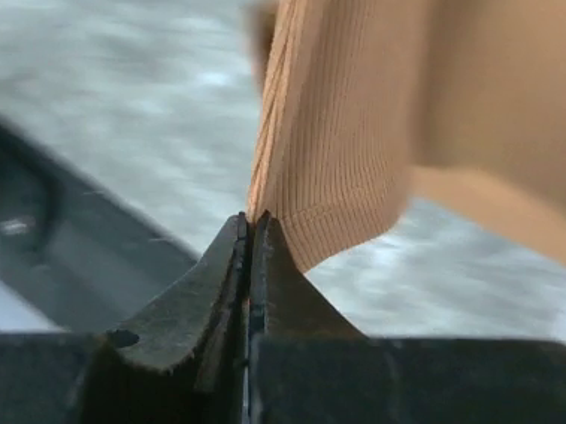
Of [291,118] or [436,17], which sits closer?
[291,118]

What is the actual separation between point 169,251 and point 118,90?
3.37 inches

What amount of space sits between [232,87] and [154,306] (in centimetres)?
16.3

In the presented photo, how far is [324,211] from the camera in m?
0.15

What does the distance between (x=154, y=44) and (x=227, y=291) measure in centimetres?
18.4

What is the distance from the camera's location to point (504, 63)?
0.17 meters

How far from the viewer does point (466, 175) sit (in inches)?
7.53

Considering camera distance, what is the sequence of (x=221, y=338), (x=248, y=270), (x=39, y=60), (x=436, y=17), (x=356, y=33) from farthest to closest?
(x=39, y=60)
(x=436, y=17)
(x=356, y=33)
(x=248, y=270)
(x=221, y=338)

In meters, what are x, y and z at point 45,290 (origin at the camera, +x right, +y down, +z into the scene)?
(-0.154, 0.050, 0.383)

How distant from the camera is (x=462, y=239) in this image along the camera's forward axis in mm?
217

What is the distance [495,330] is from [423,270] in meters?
0.03

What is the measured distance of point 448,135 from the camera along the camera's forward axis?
187 mm

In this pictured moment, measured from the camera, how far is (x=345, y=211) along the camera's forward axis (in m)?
0.15

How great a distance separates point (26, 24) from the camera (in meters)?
0.29

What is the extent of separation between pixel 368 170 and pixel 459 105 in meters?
0.05

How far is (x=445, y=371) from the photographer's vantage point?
3.4 centimetres

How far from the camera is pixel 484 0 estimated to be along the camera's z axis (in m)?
0.17

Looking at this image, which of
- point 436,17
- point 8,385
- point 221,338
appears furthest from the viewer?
point 436,17

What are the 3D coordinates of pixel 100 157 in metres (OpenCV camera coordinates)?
(-0.095, -0.029, 0.304)

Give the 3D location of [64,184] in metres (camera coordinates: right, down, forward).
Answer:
(-0.122, -0.016, 0.327)

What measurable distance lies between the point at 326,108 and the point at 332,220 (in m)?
0.03

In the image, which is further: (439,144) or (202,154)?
(202,154)

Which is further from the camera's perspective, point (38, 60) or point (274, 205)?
point (38, 60)
